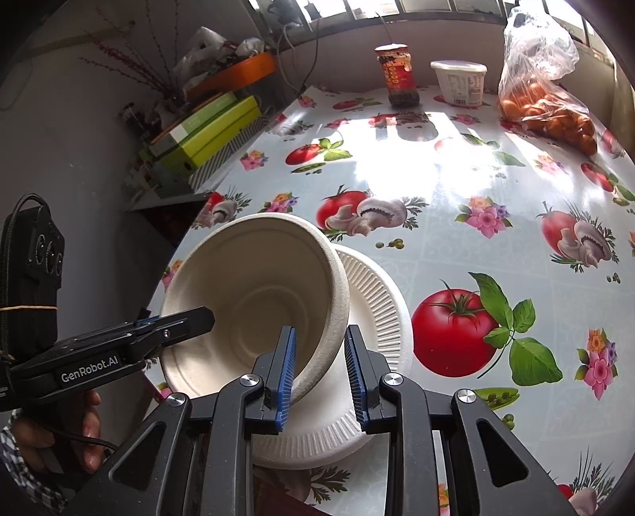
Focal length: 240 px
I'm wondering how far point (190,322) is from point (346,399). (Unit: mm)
111 millimeters
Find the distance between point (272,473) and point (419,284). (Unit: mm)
183 millimeters
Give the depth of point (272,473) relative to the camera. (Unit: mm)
126 millimeters
